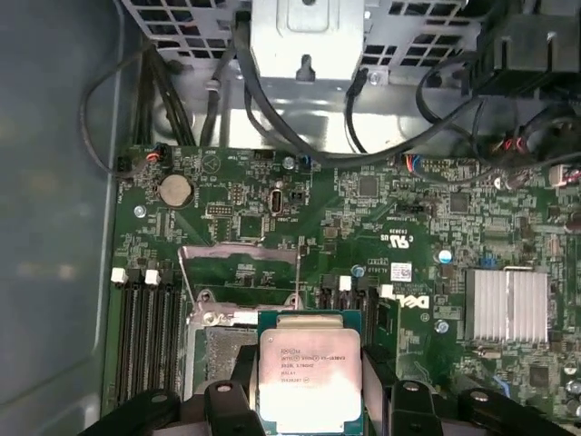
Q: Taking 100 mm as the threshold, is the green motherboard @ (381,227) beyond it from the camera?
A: yes
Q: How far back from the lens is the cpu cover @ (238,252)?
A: around 226 mm
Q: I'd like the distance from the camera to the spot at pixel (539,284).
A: around 213 mm
